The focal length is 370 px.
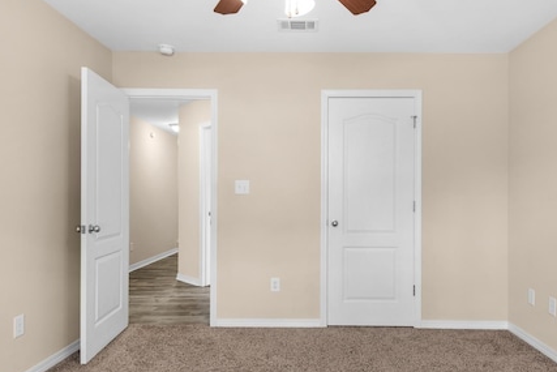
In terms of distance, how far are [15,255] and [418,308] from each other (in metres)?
2.97

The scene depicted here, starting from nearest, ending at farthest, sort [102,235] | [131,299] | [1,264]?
[1,264] → [102,235] → [131,299]

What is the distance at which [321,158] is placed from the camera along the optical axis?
3252mm

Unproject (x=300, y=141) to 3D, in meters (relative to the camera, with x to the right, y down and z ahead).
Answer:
(0.21, -0.38, 3.28)

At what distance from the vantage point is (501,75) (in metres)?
3.14

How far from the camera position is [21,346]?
7.68ft

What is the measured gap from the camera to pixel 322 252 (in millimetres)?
3220

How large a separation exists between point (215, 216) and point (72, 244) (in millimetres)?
1082

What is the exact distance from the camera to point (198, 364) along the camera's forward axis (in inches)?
100

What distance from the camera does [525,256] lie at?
111 inches

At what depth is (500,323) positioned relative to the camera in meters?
3.04

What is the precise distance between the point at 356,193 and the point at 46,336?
251 cm

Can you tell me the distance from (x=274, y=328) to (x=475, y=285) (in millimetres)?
1798

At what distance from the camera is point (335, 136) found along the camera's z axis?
3.26 meters

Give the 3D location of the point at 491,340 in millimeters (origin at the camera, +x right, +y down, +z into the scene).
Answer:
(1715, 1240, 2805)

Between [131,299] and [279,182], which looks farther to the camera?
[131,299]

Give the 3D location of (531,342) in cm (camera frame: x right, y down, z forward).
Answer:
(196, 121, 267)

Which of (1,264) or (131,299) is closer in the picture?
(1,264)

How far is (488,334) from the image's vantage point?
2915 millimetres

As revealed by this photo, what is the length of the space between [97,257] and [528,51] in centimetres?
363

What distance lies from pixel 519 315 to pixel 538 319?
9.8 inches

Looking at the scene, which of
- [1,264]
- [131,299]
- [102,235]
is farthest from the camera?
[131,299]

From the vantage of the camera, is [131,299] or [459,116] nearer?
[459,116]
